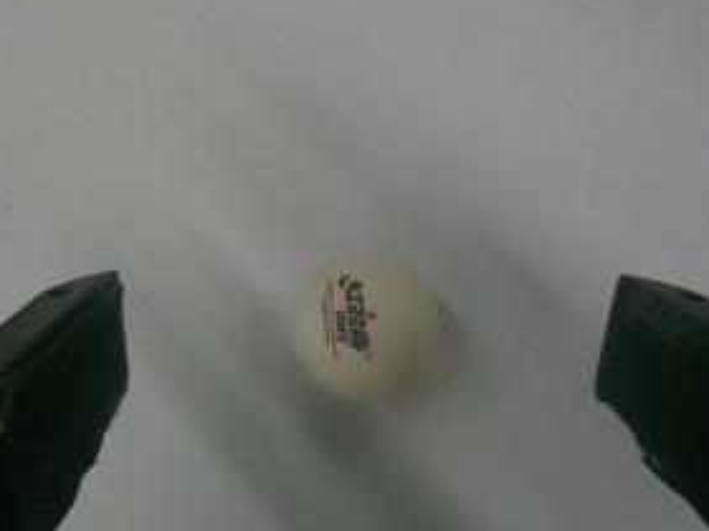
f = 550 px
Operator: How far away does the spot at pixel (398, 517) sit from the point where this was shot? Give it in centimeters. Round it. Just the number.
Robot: 16
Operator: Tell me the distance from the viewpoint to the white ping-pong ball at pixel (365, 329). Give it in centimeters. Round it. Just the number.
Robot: 13
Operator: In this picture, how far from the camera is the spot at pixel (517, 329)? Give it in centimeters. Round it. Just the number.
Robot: 18
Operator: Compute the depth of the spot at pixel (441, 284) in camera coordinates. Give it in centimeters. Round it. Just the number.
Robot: 18
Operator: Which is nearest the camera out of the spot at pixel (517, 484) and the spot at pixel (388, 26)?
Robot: spot at pixel (517, 484)
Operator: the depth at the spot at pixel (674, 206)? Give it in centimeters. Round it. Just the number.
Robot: 19
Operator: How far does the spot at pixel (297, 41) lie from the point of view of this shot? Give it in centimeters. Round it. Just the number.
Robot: 21
